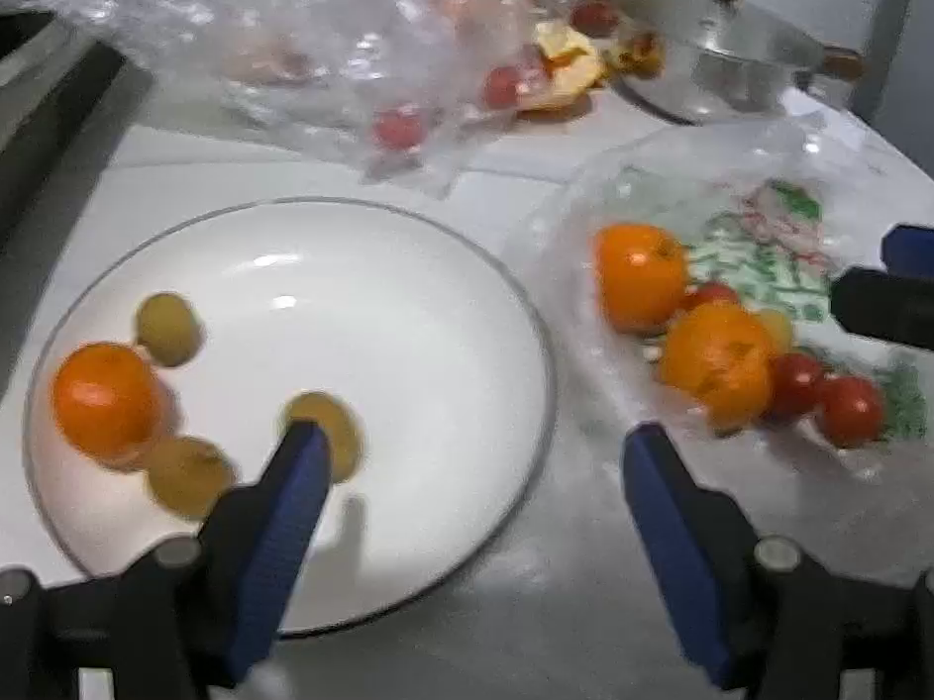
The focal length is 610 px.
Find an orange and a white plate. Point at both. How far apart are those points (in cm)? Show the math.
Orange: at (643, 275), depth ≈ 21.8 cm
White plate: at (373, 307), depth ≈ 23.5 cm
Difference across the image ≈ 10.2 cm
Depth difference = 23.5 − 21.8 = 1.7 cm
Straight-line distance = √(difference across the image² + depth difference²) = √(10.2² + 1.7²) = 10.3 cm
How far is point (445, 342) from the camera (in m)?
0.222
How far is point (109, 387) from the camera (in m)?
0.157
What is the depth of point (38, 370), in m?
0.168
